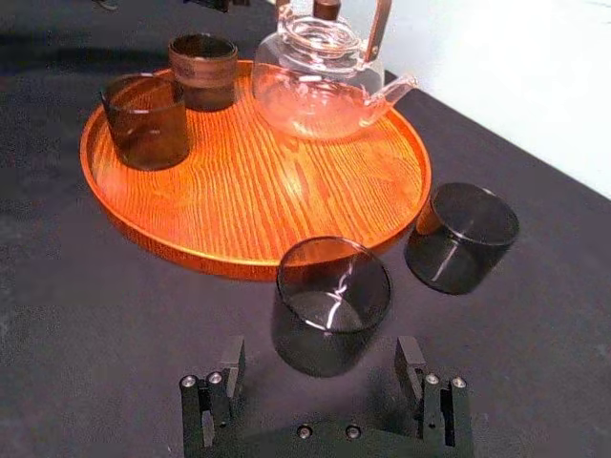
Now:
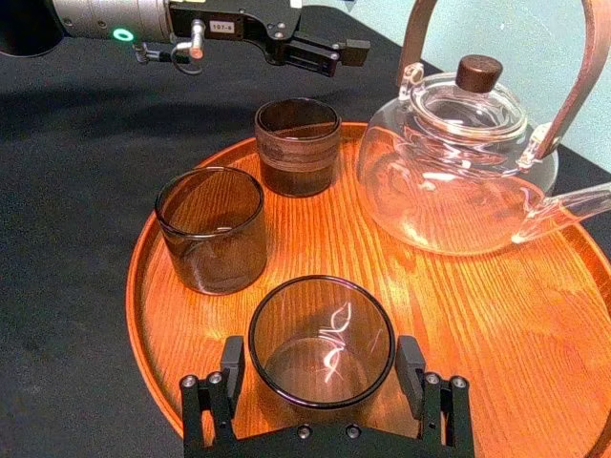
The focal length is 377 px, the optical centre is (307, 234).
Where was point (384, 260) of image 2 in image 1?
[276, 147]
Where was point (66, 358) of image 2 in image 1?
[39, 213]
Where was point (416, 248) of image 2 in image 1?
[298, 138]
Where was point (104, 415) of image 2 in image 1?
[82, 240]
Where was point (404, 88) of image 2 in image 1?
[280, 23]
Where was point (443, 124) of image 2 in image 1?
[309, 42]
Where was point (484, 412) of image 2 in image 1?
[343, 217]
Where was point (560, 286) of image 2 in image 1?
[393, 156]
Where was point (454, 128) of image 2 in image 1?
[316, 44]
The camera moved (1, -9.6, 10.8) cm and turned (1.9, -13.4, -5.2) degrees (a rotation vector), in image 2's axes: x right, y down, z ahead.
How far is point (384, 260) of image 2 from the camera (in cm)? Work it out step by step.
Match in image 1: (276, 147)
Lens distortion: small
Corrected for the turn = (276, 147) rotated by (-1.9, 13.4, 5.2) degrees = (372, 161)
Disparity in y = 161 - 260 = -99 px
Pixels from centre = 161 - 234 = -73 px
Depth = (focal length × move down - pixels from centre × move ahead) / disparity = (377 × (-9.6) - (-73) × 10.8) / (-99) = (-3619.2 - (-788.4)) / (-99) = -2830.8 / (-99) = 28.6 cm
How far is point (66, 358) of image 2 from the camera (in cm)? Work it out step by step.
Match in image 1: (39, 213)
Lens distortion: small
Corrected for the turn = (39, 213) rotated by (-1.9, 13.4, 5.2) degrees = (157, 210)
Disparity in y = 210 - 358 = -148 px
Pixels from centre = 210 - 234 = -24 px
Depth = (focal length × move down - pixels from centre × move ahead) / disparity = (377 × (-9.6) - (-24) × 10.8) / (-148) = (-3619.2 - (-259.2)) / (-148) = -3360 / (-148) = 22.7 cm
